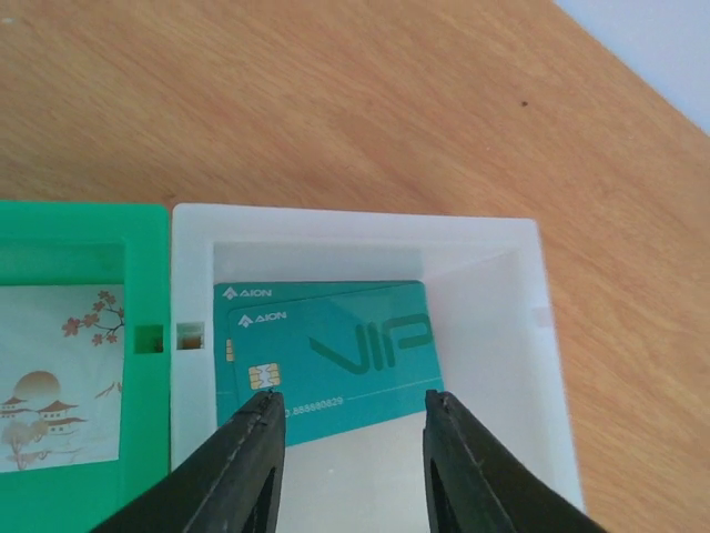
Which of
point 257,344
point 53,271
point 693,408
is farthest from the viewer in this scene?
point 693,408

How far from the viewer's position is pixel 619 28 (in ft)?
1.003

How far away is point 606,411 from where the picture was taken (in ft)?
0.796

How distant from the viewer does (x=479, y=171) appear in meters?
0.253

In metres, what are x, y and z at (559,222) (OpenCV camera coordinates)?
(0.127, -0.025, 0.264)

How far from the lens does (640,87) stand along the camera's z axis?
32.0cm

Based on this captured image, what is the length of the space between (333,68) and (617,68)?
224 mm

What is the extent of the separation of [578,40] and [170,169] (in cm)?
29.5

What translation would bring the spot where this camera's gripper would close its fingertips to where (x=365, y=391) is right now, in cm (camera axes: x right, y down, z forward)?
(0.5, 1.8, 8.2)

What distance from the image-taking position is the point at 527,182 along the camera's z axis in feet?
0.861

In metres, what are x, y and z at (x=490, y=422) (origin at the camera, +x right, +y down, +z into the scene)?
(0.053, 0.060, 0.164)

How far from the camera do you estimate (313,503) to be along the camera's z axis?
0.179 meters

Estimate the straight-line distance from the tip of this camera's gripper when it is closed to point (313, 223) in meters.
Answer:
0.059

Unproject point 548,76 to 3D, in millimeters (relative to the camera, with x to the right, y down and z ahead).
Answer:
(133, -126, 290)

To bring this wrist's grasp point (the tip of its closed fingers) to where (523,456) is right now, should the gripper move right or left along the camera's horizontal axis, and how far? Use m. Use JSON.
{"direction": "right", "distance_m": 0.058}

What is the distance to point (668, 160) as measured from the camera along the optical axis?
31.1 cm

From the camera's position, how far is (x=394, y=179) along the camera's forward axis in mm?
233

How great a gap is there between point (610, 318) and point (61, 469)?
28.2 centimetres

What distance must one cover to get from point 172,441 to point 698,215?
0.363 m

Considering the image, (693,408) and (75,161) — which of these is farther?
(693,408)

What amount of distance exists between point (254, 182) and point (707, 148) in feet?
1.130

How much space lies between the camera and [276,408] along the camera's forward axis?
0.092 meters

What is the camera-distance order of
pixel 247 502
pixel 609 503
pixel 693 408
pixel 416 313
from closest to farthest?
pixel 247 502
pixel 416 313
pixel 609 503
pixel 693 408

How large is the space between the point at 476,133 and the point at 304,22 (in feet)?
0.382

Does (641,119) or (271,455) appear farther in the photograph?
(641,119)

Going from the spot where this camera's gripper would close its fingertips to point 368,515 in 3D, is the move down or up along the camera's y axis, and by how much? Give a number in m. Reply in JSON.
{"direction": "down", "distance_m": 0.074}

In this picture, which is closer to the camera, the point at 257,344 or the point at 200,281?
the point at 200,281
